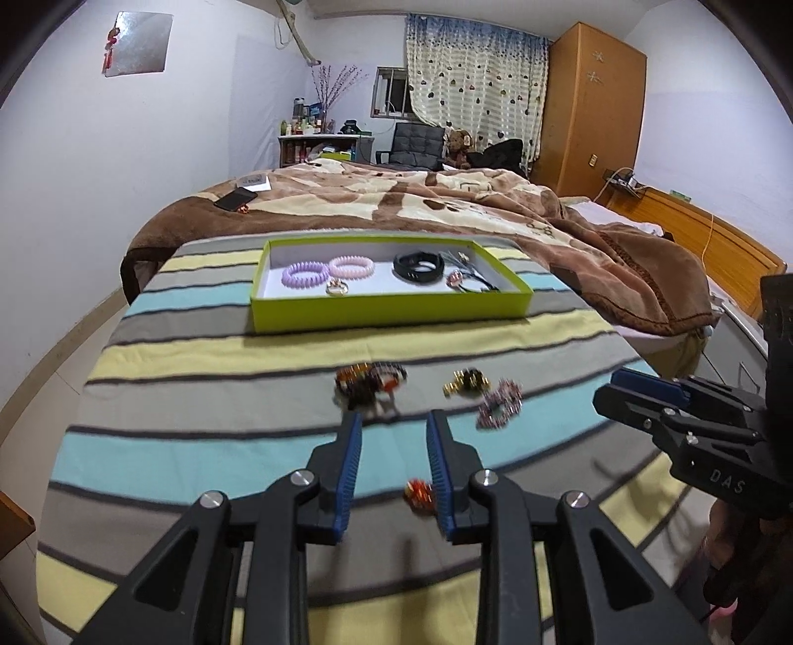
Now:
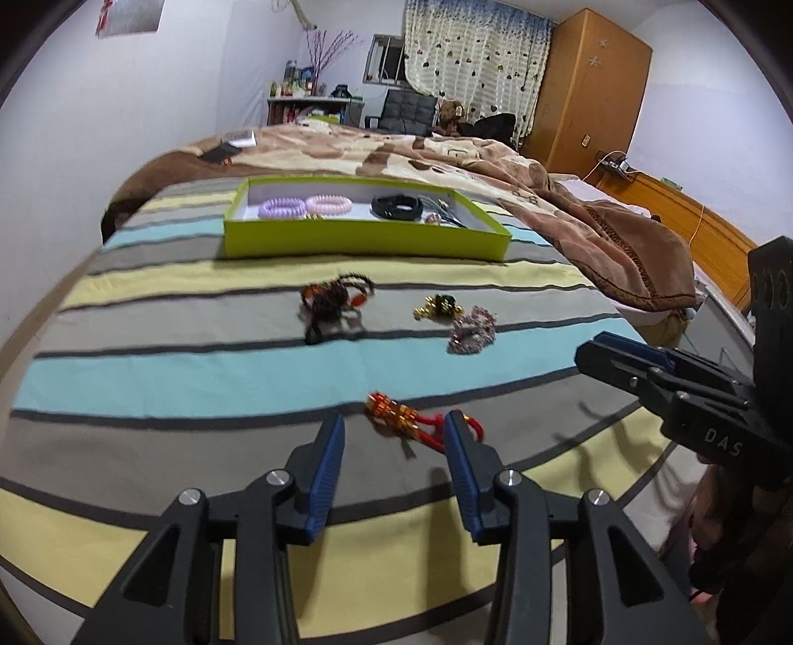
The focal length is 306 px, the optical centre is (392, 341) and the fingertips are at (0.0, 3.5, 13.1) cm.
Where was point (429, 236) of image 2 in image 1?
[454, 303]
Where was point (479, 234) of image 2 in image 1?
[502, 296]
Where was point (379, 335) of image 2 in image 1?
[412, 417]
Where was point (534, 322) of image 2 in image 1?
[556, 383]
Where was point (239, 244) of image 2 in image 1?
[268, 321]
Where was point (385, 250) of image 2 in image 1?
[412, 320]
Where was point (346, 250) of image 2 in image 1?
[373, 322]
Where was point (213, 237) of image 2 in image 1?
[239, 307]
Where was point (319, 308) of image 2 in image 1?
[355, 394]
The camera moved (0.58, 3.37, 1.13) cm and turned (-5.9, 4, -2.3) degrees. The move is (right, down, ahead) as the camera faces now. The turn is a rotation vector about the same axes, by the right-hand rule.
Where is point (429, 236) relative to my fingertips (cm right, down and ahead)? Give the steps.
In image 1: (454, 303)
Lens distortion: too large to triangulate
Depth ≈ 26.6 cm
Right of the camera ≈ 3.4 cm
Down from the camera ≈ -9.6 cm
Offset = (right, down, depth) - fingertips = (3.4, -9.6, 26.6) - (0.0, 3.5, 13.1) = (3.4, -13.1, 13.5) cm
Would the fingertips close on that exact spot? no
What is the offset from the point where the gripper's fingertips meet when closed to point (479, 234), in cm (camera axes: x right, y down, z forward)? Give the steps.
In image 1: (502, 296)
Lens distortion: too large to triangulate
Depth ≈ 27.8 cm
Right of the camera ≈ 8.5 cm
Down from the camera ≈ -10.5 cm
Offset = (right, down, depth) - fingertips = (8.5, -10.5, 27.8) - (0.0, 3.5, 13.1) = (8.5, -14.0, 14.7) cm
Would the fingertips close on that exact spot? no
